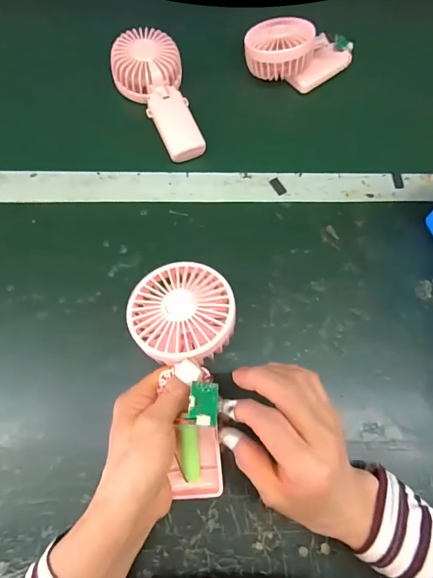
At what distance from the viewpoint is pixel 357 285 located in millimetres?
401

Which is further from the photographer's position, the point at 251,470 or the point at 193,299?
the point at 193,299

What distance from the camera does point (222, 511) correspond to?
0.32 meters

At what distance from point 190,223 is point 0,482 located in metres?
0.30

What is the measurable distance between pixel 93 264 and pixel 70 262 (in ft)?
0.08

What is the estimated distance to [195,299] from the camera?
0.31 m

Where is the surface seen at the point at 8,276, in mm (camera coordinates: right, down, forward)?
(-217, -13, 387)

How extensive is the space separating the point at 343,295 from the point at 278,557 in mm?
248

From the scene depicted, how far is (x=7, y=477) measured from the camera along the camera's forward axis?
0.32m

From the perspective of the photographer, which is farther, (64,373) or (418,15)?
(418,15)

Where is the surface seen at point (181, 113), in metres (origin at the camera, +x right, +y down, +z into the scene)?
(-0.043, -0.216, 0.457)

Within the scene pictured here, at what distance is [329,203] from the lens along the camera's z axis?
1.430 ft

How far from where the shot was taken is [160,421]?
0.837 ft

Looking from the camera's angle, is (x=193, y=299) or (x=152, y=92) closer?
(x=193, y=299)

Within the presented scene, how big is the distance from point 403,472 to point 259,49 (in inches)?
19.62

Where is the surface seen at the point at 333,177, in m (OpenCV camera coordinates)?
(0.140, -0.134, 0.445)

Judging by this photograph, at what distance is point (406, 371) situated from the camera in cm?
37.0

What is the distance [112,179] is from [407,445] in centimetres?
41.3

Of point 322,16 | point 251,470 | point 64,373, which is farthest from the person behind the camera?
point 322,16

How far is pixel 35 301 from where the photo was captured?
38.0 centimetres

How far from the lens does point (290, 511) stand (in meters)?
0.25

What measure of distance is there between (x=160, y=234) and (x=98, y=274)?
79 millimetres

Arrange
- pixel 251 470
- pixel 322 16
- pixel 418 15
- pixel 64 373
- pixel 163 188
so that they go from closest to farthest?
1. pixel 251 470
2. pixel 64 373
3. pixel 163 188
4. pixel 418 15
5. pixel 322 16
